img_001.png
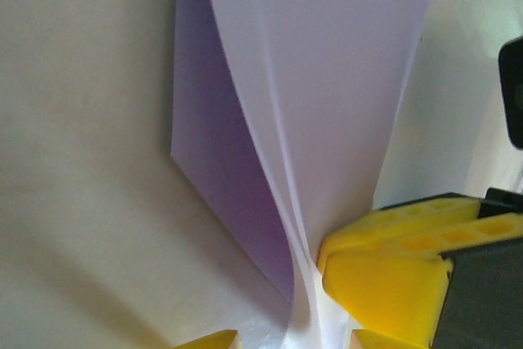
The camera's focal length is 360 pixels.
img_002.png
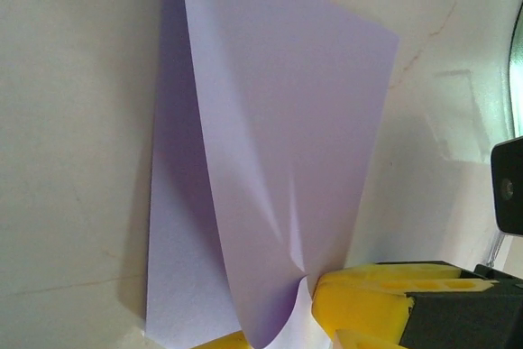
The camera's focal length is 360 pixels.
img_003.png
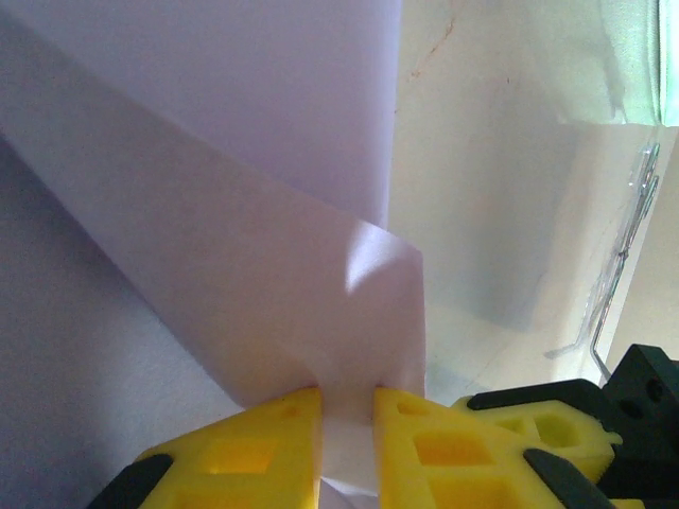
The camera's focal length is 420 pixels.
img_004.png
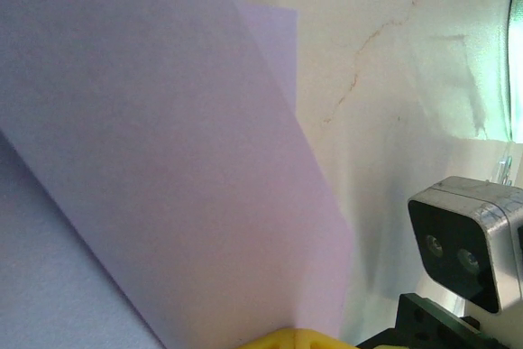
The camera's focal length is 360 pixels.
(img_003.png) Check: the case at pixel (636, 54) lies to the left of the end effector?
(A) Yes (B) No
(B)
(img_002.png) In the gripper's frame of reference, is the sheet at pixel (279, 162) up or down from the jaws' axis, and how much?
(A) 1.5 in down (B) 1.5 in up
(B)
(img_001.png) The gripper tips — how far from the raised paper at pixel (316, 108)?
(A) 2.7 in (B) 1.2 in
(A)
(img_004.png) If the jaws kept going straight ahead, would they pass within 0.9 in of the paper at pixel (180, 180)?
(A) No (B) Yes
(A)
